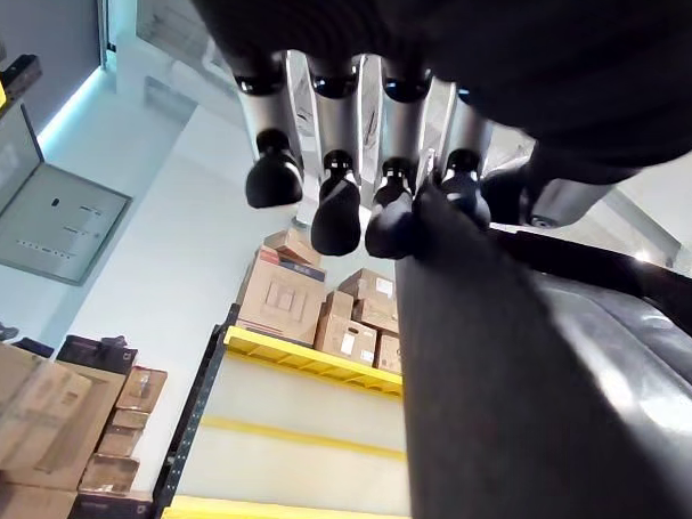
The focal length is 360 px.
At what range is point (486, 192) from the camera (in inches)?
7.33

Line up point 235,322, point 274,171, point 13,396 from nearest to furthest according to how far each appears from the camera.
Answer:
point 274,171 → point 13,396 → point 235,322

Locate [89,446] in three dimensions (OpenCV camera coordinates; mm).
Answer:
(-890, 650, 1206)

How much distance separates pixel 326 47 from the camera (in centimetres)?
8.1

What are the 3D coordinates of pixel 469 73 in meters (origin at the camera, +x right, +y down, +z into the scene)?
(0.024, -0.036, 0.069)

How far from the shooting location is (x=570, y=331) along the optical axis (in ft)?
0.306

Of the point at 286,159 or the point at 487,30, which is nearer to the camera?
the point at 487,30

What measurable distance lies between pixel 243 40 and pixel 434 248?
0.101m

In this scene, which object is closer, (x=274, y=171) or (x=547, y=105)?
(x=547, y=105)

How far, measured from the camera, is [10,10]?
1.404 meters

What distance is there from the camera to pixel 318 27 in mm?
75

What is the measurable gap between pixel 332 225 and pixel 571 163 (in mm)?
83

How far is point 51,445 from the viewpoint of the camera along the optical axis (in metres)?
1.146

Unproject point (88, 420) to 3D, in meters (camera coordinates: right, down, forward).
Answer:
(-0.900, 0.563, 1.222)

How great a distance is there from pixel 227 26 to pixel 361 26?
3.1 cm

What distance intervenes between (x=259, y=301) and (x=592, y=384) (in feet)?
5.219

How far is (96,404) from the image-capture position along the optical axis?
4.079 feet

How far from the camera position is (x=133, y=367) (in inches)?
53.19

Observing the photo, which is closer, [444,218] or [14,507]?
[444,218]

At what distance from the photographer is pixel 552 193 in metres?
0.128

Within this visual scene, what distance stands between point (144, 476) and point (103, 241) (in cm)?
110.9

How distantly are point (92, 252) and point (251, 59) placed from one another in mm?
2034

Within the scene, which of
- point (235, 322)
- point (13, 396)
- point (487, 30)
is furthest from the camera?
point (235, 322)
